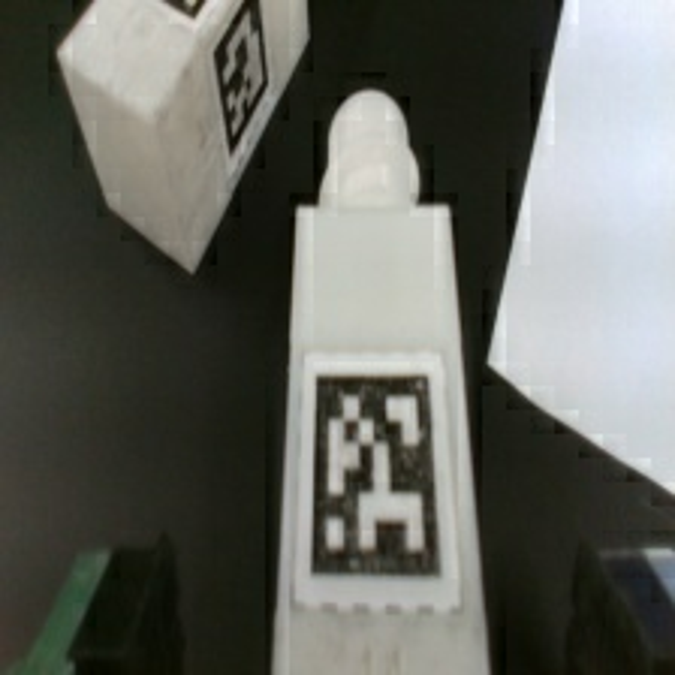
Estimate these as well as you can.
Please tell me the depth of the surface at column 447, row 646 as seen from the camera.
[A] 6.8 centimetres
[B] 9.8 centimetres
[A]
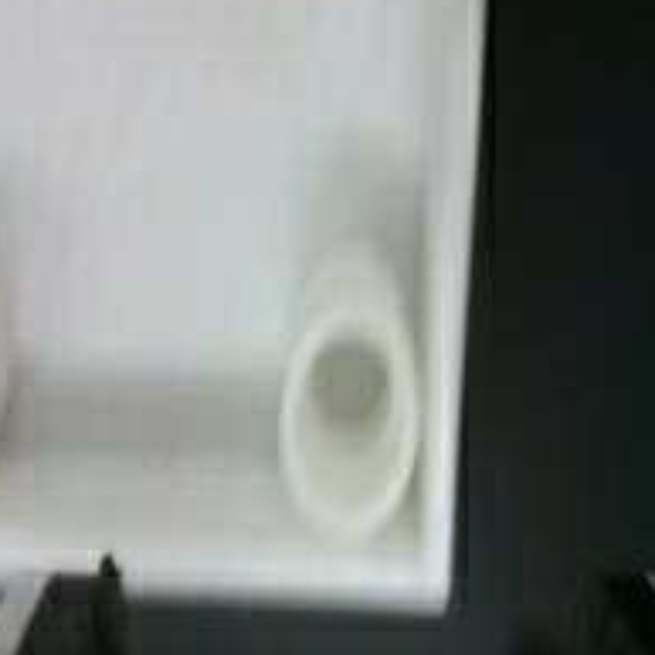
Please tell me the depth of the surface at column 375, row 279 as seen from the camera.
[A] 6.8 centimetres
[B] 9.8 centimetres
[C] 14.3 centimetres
[C]
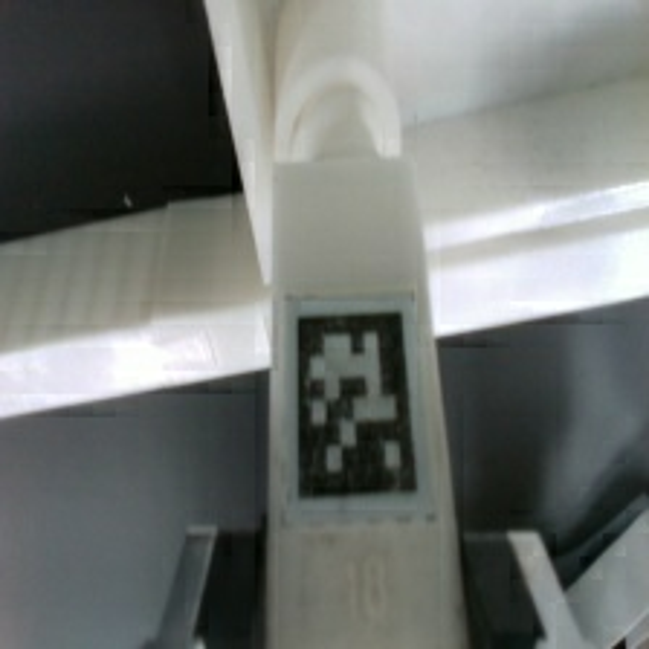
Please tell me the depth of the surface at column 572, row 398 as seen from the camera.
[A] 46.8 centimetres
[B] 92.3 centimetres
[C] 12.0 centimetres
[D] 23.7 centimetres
[D]
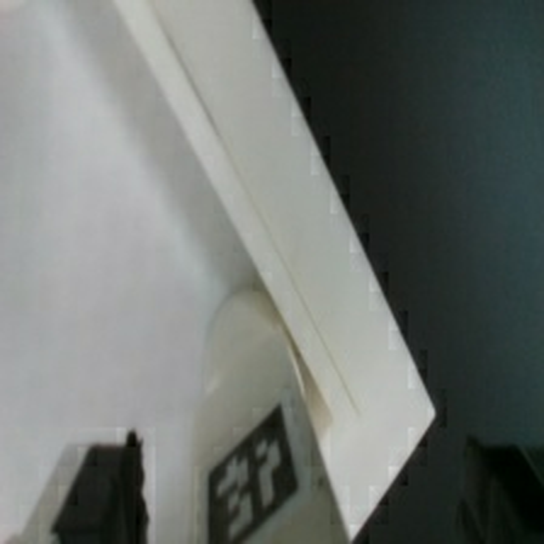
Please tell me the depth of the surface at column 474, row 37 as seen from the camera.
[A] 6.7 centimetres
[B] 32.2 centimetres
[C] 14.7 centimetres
[C]
